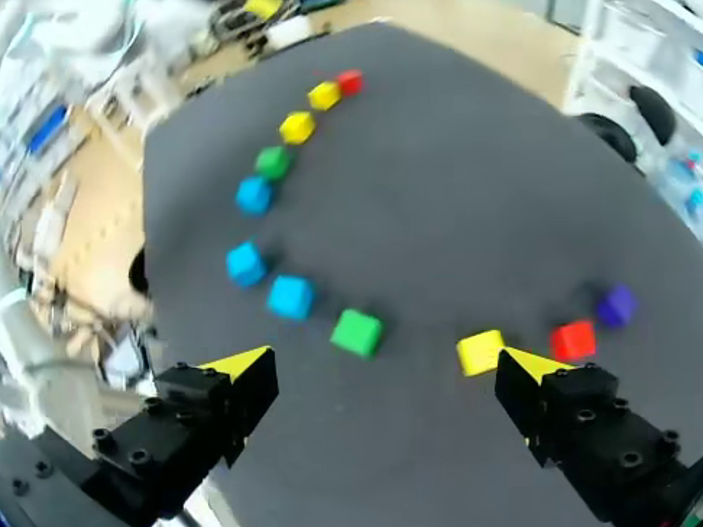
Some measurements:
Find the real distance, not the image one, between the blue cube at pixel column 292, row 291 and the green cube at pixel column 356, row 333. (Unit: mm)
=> 72 millimeters
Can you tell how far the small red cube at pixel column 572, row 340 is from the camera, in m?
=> 0.23 meters
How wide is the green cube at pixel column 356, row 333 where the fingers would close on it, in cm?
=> 4 centimeters
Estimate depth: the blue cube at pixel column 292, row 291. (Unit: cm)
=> 27 centimeters
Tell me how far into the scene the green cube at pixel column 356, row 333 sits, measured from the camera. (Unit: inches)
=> 10 inches
